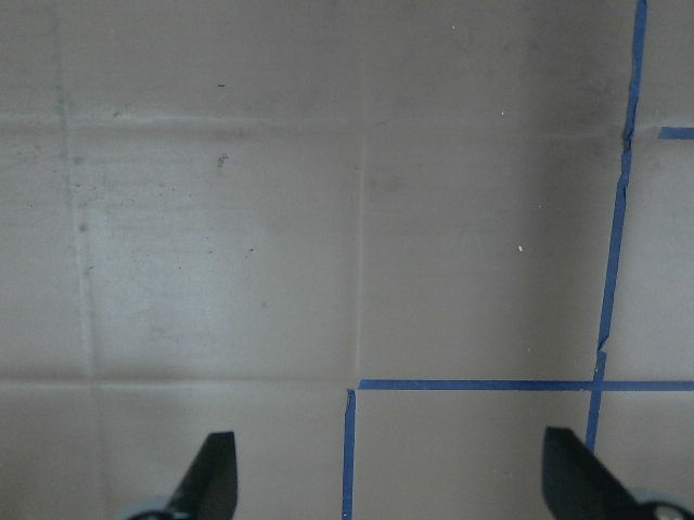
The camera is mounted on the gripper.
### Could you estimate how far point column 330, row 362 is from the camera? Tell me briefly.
Maybe 48 cm.

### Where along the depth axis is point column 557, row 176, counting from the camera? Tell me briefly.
Around 45 cm.

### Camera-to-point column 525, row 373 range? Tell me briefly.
Somewhere near 48 cm.

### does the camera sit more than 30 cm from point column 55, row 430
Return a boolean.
True

